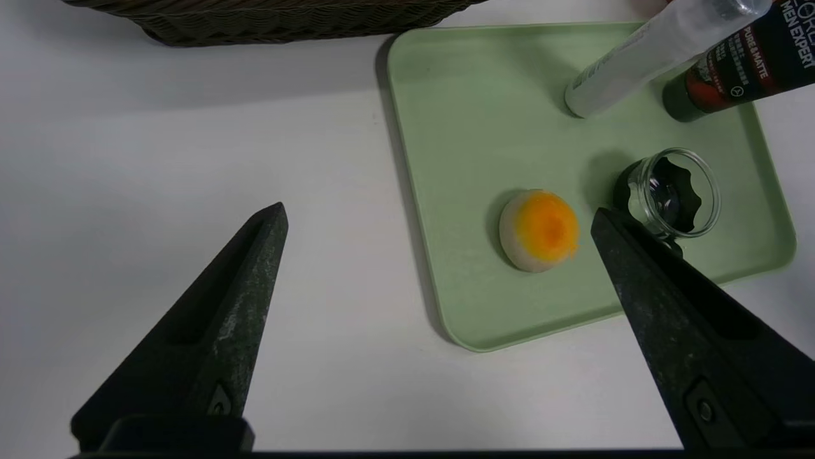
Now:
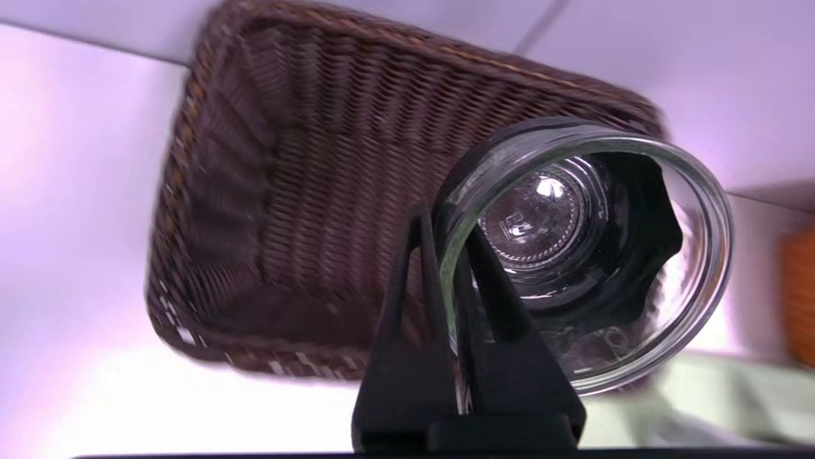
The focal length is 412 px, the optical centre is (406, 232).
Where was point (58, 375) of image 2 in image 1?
out of view
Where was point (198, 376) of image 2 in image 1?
[130, 128]
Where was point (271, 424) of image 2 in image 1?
[217, 155]
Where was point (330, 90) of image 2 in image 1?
out of view
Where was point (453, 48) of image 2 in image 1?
out of view
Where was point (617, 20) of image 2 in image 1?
out of view
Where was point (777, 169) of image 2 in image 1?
out of view
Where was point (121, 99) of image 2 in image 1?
out of view
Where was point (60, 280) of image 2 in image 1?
out of view
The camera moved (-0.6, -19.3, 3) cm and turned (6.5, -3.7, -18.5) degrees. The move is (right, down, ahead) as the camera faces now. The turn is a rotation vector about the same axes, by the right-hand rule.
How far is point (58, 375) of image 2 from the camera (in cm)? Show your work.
Match in image 1: out of view, so can't triangulate
Depth by eye ≈ 25.9 cm
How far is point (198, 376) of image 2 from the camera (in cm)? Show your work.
Match in image 1: (130, 128)
Lens distortion: small
Without the rotation = (130, 128) rotated by (-6.5, 3.7, 18.5) degrees = (211, 107)
Parallax in y = 107 - 376 = -269 px
Pixels from centre = 107 - 232 = -125 px
Depth = (focal length × move down - pixels from centre × move ahead) / parallax = (412 × (-19.3) - (-125) × 3) / (-269) = (-7951.6 - (-375)) / (-269) = -7576.6 / (-269) = 28.2 cm
